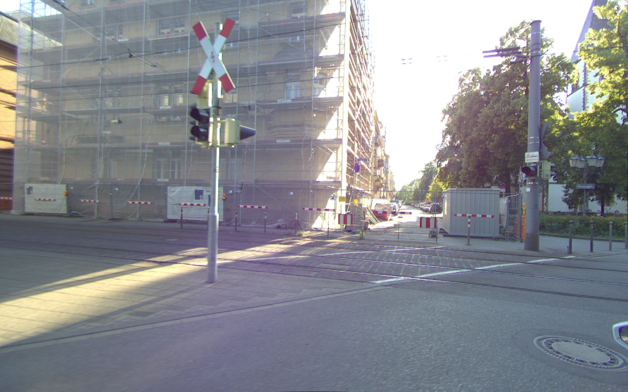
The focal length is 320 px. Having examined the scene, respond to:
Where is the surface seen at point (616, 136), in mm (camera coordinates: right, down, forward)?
(22157, -4387, 23751)

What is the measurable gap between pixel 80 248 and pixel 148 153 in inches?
534

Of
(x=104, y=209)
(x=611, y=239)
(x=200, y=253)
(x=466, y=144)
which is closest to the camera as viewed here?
(x=200, y=253)

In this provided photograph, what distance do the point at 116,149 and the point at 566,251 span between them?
23.6m

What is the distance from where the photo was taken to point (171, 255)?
25.0ft

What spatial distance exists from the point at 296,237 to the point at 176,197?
9.00 metres

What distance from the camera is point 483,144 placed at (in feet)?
97.7

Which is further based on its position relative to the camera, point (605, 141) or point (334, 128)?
point (605, 141)

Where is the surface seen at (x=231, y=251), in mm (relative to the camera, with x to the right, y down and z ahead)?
(-2199, 1320, 8362)

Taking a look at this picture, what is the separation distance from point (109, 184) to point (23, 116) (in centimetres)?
886

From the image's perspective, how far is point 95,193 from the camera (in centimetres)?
1932

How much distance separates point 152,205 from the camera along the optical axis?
20131 millimetres

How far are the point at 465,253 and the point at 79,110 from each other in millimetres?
23111

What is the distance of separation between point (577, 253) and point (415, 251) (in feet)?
16.6

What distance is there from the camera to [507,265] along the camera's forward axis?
24.5 ft

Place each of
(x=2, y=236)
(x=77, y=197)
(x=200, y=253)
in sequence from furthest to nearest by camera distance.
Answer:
1. (x=77, y=197)
2. (x=2, y=236)
3. (x=200, y=253)

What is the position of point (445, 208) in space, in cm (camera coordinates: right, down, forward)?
(630, 48, 1564)

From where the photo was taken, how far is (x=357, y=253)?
28.5ft

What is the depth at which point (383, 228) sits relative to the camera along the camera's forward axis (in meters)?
17.2

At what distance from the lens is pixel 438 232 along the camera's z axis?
15292mm

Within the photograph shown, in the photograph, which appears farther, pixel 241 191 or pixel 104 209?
pixel 104 209

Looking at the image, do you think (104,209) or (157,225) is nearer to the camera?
(157,225)

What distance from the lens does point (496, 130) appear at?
88.3 ft
